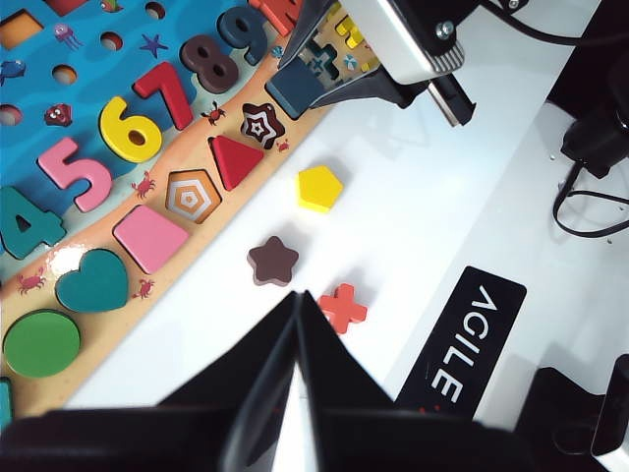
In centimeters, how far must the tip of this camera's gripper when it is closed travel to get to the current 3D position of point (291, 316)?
2.0

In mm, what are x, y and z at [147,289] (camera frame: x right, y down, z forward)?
(-104, 31, 267)

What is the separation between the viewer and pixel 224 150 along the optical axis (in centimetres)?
29.4

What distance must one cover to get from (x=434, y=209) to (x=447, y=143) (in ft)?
0.22

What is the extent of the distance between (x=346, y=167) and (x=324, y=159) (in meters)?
0.02

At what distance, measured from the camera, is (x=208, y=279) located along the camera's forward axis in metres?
0.28

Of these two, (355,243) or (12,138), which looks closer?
(12,138)

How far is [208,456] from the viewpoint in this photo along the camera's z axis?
7.0cm

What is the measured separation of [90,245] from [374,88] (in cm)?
19.5

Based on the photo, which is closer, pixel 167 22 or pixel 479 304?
pixel 167 22

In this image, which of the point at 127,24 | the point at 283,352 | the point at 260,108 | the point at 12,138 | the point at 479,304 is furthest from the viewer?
the point at 479,304

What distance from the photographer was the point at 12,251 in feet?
0.76

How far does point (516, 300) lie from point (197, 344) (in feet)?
0.94

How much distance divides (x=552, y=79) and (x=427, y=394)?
1.131ft

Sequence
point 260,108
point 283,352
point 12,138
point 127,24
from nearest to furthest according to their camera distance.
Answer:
point 283,352 → point 12,138 → point 127,24 → point 260,108

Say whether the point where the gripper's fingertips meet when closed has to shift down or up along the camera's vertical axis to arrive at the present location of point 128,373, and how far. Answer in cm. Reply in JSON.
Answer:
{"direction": "down", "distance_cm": 5.7}

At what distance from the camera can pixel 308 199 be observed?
315mm

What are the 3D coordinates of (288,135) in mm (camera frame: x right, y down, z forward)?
(-24, -76, 330)

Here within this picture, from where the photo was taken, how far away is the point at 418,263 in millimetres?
340

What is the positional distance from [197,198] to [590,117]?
1.367 feet

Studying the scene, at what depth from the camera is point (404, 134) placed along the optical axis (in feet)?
1.23

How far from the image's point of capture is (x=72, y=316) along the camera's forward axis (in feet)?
0.81

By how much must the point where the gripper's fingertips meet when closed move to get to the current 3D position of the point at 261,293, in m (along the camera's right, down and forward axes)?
(-0.034, 0.016, 0.158)

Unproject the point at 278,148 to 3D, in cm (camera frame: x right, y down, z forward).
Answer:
(-3.1, -6.5, 32.4)

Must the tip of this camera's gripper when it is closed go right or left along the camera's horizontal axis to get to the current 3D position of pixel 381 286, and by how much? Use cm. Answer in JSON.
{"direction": "right", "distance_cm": 5.0}

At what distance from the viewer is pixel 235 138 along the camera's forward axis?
0.31 meters
